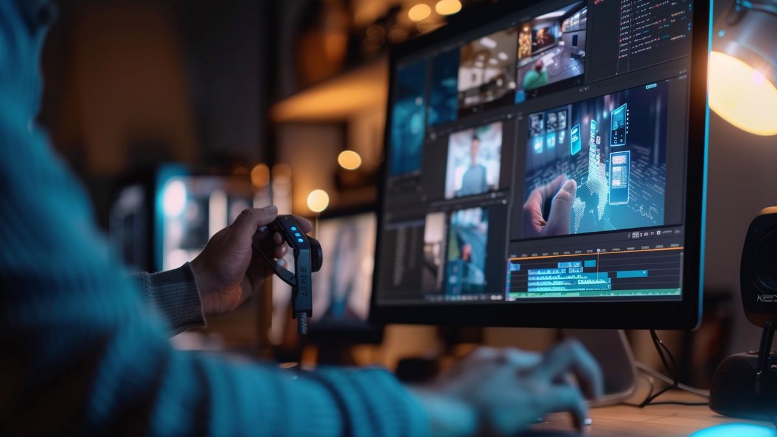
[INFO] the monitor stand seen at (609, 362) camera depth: 1745 millimeters.
